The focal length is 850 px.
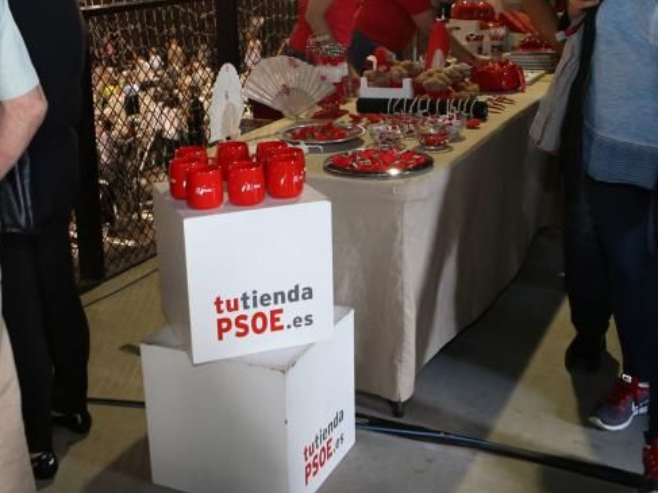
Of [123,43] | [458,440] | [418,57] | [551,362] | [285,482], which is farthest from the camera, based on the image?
[418,57]

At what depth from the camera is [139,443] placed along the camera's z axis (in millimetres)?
2233

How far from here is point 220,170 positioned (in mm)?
1777

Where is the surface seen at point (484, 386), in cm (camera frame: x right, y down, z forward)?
(44, 40, 251)

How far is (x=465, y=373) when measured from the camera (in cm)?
258

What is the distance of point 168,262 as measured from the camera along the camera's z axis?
1918 millimetres

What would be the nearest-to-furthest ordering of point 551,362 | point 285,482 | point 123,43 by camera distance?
point 285,482
point 551,362
point 123,43

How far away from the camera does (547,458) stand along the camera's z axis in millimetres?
2169

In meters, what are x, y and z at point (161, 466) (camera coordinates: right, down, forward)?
(-0.40, 0.52, 2.03)

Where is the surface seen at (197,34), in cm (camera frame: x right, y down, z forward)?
(-61, -98, 385)

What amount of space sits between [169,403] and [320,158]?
0.78 metres

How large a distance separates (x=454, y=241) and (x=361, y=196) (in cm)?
41

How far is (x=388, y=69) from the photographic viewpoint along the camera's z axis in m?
2.97

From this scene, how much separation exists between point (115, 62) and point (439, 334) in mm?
2009

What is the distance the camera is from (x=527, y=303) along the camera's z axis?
3.09m

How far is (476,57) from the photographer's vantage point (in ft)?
11.5

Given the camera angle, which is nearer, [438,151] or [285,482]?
[285,482]

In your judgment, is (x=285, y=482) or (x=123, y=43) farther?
(x=123, y=43)

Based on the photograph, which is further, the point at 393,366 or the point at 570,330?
the point at 570,330

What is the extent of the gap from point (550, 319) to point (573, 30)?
1.14 m

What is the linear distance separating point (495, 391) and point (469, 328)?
1.31ft

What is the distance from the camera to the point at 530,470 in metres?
2.13

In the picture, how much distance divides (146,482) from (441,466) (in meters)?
0.71
